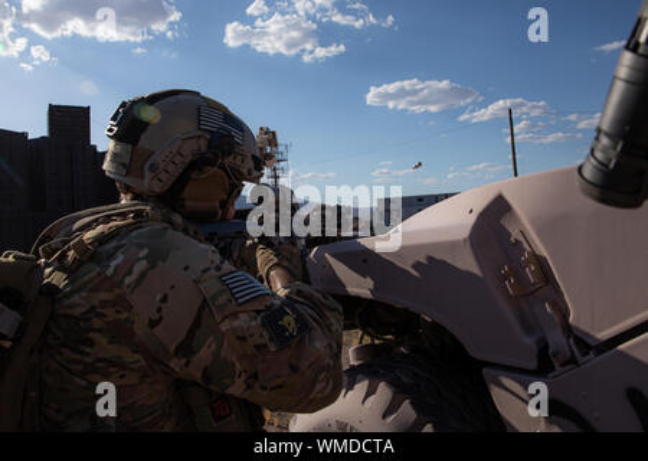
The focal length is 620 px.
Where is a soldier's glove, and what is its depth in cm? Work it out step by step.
Location: (278, 258)
Endpoints: (257, 258), (300, 258)
Span in the image = 300 - 257 = 43 px
True span ≈ 9.3 cm
Depth = focal length * true span / span in the image = 620 * 9.3 / 43 = 134.1 cm
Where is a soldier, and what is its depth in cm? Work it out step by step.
Location: (177, 290)
Endpoints: (146, 97), (203, 428)
Span in the image = sqrt((203 - 146)^2 + (428 - 97)^2) = 336 px
True span ≈ 56.1 cm
Depth = focal length * true span / span in the image = 620 * 56.1 / 336 = 103.5 cm
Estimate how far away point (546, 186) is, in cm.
116.8
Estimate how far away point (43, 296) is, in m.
1.013
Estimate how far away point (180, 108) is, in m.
1.295
